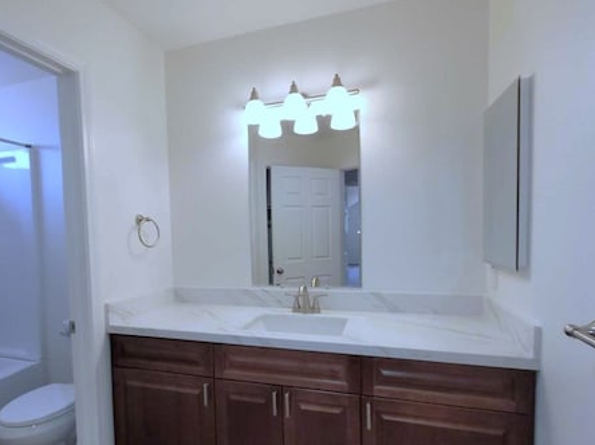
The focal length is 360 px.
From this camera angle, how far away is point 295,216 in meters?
2.07

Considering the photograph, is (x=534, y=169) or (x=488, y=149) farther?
(x=488, y=149)

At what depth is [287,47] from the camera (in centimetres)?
205

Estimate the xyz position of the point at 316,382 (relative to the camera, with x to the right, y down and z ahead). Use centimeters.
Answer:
(7, 63, 139)

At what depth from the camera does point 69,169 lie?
5.17ft

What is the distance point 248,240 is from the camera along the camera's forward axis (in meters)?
2.09

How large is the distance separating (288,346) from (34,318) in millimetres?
2070

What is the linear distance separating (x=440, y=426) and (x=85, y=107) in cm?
191

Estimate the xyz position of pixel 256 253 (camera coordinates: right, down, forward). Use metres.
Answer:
(-0.25, 0.19, 2.09)

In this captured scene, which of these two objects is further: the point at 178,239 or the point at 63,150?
the point at 178,239

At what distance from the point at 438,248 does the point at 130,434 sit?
1.74 metres

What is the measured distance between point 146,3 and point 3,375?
235 cm

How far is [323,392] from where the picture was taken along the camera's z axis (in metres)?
1.38

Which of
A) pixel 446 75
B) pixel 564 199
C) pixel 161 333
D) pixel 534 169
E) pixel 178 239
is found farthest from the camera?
pixel 178 239

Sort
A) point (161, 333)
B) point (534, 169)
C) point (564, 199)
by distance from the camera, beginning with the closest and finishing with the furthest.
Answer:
point (564, 199)
point (534, 169)
point (161, 333)

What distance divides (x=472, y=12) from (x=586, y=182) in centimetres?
120

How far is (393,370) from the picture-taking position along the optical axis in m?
1.33

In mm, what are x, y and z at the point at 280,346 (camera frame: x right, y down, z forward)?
(-72, 504, 1428)

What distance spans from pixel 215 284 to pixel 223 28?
4.64ft

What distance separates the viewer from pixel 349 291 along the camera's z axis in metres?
1.93

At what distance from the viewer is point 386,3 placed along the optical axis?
192 centimetres

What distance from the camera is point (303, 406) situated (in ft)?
4.58

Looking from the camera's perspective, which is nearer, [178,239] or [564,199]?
[564,199]
